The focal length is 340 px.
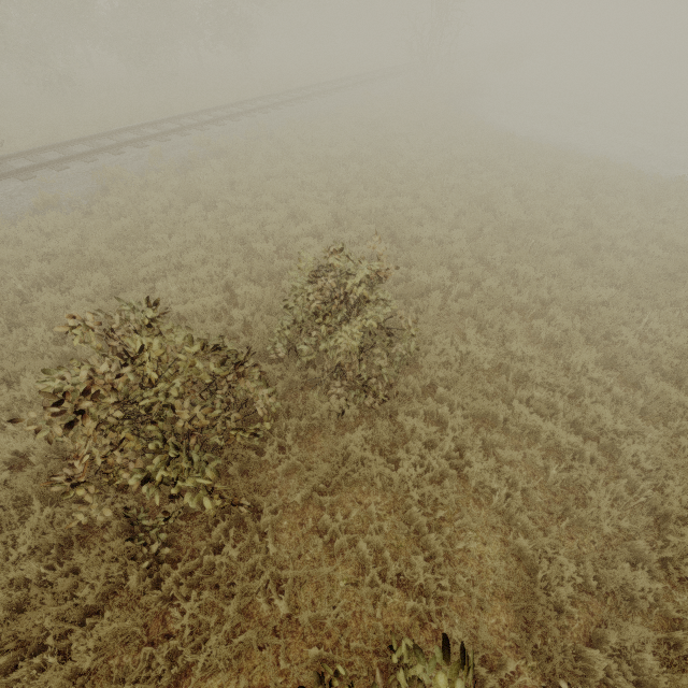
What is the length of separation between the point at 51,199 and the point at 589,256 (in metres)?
15.1

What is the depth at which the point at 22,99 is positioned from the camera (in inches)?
757

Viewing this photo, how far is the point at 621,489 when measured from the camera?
4891 millimetres

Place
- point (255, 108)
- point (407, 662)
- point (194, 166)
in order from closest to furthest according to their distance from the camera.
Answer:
point (407, 662) → point (194, 166) → point (255, 108)

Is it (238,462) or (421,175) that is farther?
(421,175)

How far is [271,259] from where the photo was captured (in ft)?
29.7

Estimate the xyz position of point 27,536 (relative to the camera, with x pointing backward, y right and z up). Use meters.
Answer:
(-3.87, -3.56, -2.17)

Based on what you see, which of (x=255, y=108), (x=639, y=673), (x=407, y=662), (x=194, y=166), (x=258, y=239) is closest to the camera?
(x=407, y=662)

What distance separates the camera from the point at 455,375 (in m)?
5.98

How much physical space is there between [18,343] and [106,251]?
9.89 feet

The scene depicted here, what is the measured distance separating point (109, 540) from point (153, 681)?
5.17 feet

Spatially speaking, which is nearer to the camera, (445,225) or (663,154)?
(445,225)

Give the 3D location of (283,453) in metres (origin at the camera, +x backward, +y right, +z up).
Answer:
(-5.37, -0.95, -1.70)

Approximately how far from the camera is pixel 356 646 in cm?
373

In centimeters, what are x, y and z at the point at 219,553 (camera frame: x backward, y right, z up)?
(-439, -159, -267)

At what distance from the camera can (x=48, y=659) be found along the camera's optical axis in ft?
11.0

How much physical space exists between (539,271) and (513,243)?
225cm

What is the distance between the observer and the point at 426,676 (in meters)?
2.41

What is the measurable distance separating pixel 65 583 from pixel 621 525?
6.54 meters

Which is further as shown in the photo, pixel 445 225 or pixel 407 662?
pixel 445 225
